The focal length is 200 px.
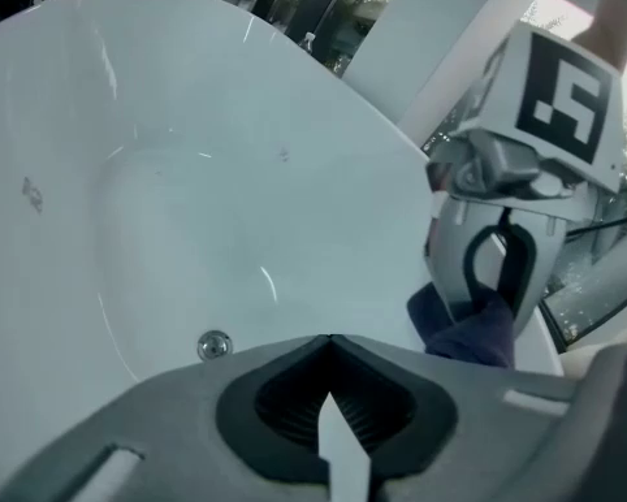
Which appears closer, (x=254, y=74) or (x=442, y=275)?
(x=442, y=275)

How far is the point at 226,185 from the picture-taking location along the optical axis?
55.6 cm

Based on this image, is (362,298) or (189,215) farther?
(189,215)

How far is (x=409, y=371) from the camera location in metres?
0.07

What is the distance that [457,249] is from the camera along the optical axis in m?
0.11

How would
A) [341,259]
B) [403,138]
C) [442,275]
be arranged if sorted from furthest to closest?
[341,259] > [403,138] > [442,275]

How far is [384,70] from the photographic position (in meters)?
0.30

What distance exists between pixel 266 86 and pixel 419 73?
405 mm

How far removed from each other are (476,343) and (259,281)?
42.9 centimetres

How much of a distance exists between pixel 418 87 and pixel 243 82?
51.3cm

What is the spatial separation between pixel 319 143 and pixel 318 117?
0.199 ft

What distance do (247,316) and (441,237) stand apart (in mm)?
403

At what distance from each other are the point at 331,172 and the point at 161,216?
17.93 inches

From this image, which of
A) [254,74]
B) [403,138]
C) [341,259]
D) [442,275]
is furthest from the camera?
[254,74]

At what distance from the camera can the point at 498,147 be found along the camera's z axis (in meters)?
0.06

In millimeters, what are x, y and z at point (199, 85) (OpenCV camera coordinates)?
(-403, -560, 498)

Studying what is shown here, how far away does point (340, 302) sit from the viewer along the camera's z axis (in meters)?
0.35

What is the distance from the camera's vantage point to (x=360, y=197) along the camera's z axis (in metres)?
0.33

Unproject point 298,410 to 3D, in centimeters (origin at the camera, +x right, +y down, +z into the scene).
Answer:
(-0.9, 7.9, 8.2)

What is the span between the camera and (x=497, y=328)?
0.270 feet

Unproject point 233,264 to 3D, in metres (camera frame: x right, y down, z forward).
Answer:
(-0.192, 0.033, 0.456)

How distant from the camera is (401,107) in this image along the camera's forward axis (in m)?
0.31

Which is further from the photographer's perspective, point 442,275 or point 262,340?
point 262,340
